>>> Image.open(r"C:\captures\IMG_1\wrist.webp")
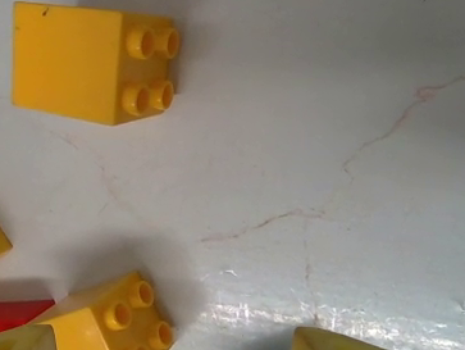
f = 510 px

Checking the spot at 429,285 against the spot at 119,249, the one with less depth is the spot at 429,285.
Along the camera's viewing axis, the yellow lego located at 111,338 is 0.161 m out.
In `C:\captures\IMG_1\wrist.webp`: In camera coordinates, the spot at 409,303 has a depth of 0.155 m.
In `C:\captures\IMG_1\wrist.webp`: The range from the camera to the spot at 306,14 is 0.147 m.
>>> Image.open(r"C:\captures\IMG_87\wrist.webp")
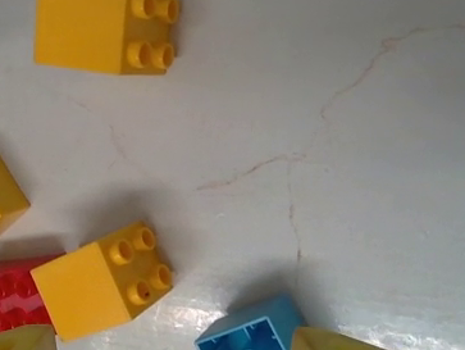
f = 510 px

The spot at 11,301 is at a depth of 0.218 m.
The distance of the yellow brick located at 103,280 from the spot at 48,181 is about 0.066 m.
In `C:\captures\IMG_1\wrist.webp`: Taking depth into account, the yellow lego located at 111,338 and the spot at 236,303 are 0.044 m apart.
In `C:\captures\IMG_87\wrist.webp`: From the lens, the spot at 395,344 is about 0.177 m away.
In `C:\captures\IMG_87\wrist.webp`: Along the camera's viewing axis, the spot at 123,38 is 0.161 m out.
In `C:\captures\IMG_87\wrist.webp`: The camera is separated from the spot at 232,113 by 0.184 m.
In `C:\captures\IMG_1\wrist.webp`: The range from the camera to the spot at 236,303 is 0.175 m.
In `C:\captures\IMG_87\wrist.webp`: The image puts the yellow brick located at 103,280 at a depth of 0.180 m.
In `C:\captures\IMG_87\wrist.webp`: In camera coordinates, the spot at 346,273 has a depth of 0.179 m.
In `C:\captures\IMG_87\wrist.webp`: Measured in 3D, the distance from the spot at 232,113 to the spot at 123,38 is 0.047 m.
